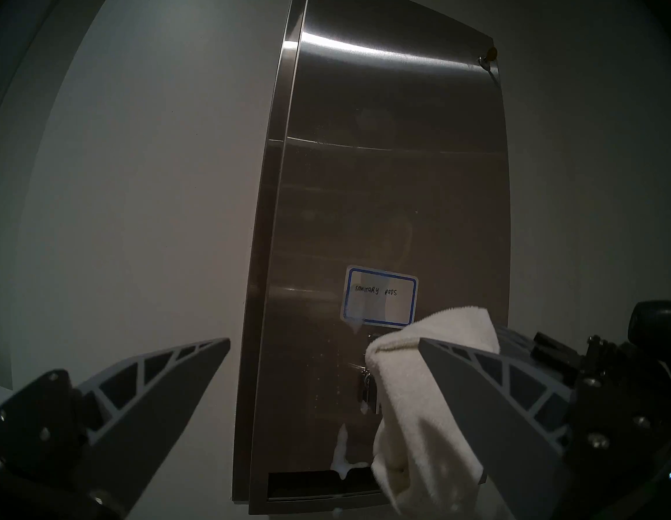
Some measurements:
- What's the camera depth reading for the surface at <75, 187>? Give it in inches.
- 12.1 inches.
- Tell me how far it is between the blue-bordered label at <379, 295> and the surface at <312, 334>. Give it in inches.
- 3.3 inches.
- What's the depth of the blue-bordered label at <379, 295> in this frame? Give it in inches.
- 11.8 inches.
